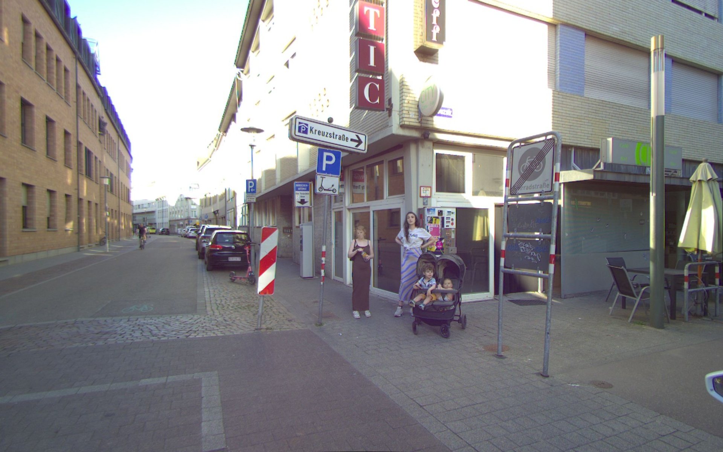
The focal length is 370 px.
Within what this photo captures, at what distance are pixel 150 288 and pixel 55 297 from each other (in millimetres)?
1790

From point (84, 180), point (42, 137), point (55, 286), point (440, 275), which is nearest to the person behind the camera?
point (440, 275)

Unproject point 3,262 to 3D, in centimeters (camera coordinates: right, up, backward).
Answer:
(-1491, -134, -1532)

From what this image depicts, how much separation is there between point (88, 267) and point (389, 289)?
469 inches

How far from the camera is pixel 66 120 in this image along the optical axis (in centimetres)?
2297

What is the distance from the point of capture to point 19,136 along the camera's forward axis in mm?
16714

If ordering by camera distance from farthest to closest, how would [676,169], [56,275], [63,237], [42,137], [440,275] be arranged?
[63,237] → [42,137] → [56,275] → [676,169] → [440,275]

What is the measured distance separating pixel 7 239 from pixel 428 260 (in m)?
18.8

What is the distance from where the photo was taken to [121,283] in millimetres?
9567

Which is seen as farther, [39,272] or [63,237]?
[63,237]

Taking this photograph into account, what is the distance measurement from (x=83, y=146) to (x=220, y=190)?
2038 cm

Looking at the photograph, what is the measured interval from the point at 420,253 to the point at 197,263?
38.2ft

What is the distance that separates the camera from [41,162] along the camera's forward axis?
63.1ft

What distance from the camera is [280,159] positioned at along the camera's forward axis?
15.3 metres

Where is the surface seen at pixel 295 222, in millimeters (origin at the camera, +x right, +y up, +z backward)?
(-2934, 277, -15755)

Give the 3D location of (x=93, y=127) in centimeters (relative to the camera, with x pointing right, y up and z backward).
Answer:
(-2282, 819, -3126)

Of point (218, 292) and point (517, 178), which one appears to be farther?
point (218, 292)

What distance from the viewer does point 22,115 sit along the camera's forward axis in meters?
17.9

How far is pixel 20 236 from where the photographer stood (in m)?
16.8

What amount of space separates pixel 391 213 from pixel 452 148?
1.81 m

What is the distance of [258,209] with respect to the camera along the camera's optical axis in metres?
22.8

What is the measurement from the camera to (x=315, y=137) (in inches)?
238
